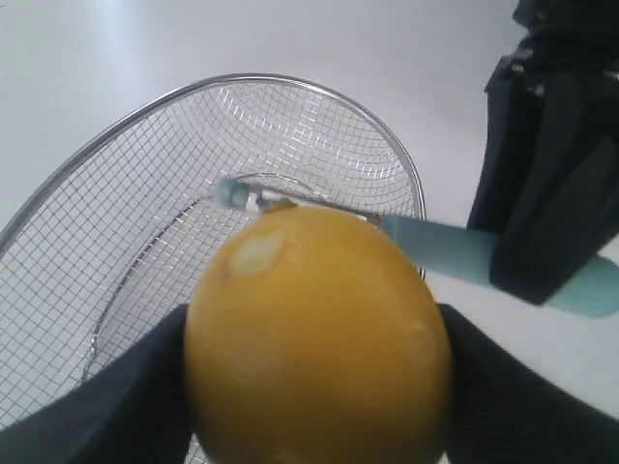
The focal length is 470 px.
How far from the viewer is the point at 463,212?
373 mm

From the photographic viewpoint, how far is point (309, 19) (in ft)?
1.58

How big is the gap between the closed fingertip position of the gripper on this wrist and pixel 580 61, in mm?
113

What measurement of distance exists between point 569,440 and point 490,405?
0.64 inches

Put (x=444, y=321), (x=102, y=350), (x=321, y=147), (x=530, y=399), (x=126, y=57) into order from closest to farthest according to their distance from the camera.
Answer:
(x=530, y=399) → (x=444, y=321) → (x=102, y=350) → (x=321, y=147) → (x=126, y=57)

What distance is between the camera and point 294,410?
0.269ft

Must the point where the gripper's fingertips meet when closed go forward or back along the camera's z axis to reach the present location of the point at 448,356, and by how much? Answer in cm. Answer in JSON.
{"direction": "back", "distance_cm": 2.6}

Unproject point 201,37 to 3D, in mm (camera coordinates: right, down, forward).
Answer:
(-101, -164, 454)

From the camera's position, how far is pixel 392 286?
93mm

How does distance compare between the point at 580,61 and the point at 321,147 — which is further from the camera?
the point at 321,147

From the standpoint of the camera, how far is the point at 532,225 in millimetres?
138

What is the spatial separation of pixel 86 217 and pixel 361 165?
0.607 feet

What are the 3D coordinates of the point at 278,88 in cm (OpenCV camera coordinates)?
(-2.2, -8.8, 34.4)

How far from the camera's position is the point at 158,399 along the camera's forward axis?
8.5 cm

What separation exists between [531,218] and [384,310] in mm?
72

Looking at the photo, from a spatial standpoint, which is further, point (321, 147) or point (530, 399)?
point (321, 147)

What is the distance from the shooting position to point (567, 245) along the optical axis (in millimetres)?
135

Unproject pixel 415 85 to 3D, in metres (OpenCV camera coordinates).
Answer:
(0.100, -0.117, 0.448)

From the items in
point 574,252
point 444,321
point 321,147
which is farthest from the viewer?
point 321,147

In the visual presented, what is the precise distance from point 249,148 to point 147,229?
0.308ft

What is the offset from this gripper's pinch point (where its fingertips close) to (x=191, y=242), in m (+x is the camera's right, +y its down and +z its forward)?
(-0.082, -0.010, 0.210)

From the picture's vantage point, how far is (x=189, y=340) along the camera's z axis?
9.5 cm

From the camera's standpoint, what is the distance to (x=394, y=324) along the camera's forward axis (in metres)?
0.09

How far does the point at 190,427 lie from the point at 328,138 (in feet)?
0.88

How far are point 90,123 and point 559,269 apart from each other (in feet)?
1.17

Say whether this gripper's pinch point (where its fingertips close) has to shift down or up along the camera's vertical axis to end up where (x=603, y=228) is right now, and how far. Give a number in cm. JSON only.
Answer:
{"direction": "up", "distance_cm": 2.7}

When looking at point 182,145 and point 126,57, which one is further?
point 126,57
